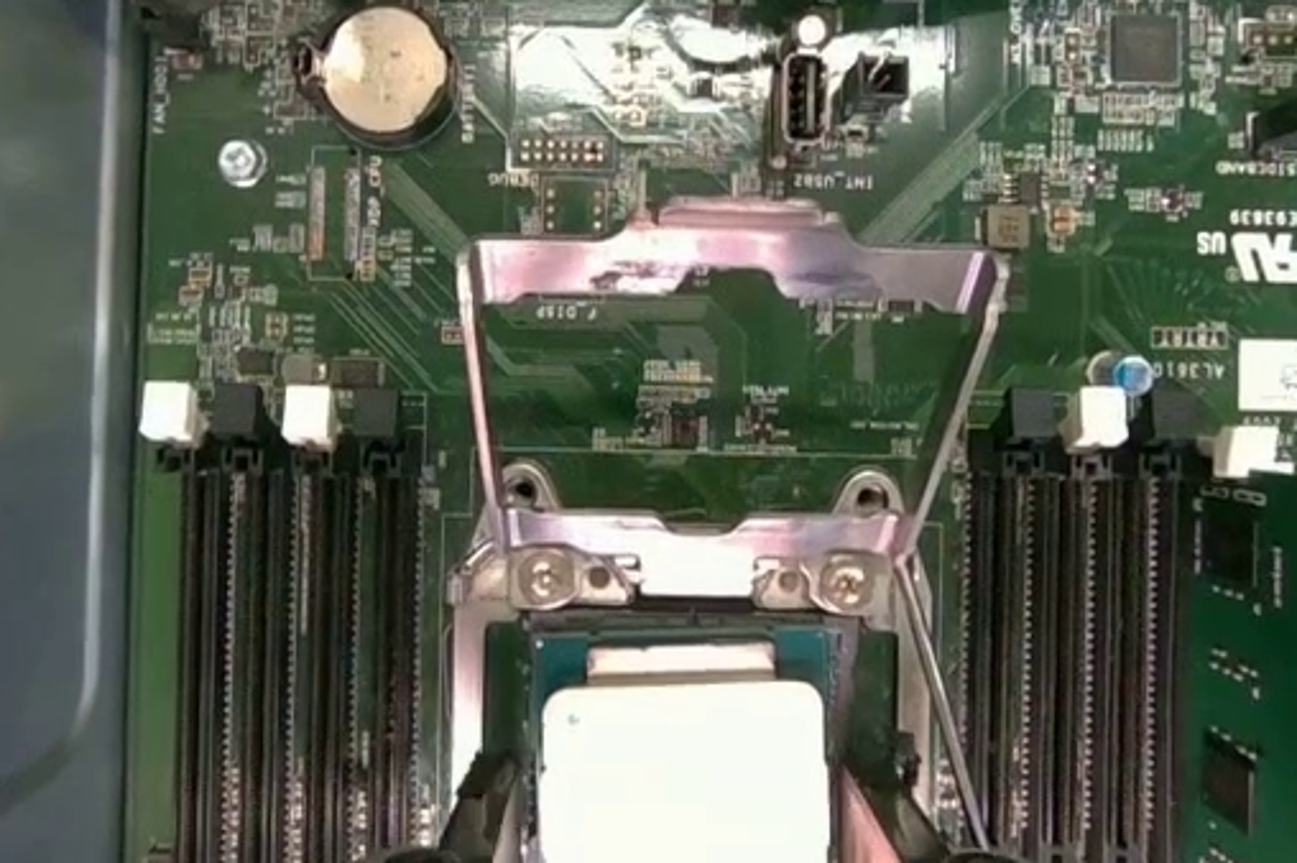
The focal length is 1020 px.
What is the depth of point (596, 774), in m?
0.15
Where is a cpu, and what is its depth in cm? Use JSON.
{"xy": [682, 810], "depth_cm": 14.7}
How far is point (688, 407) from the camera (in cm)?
16.4
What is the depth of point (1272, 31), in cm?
16.5
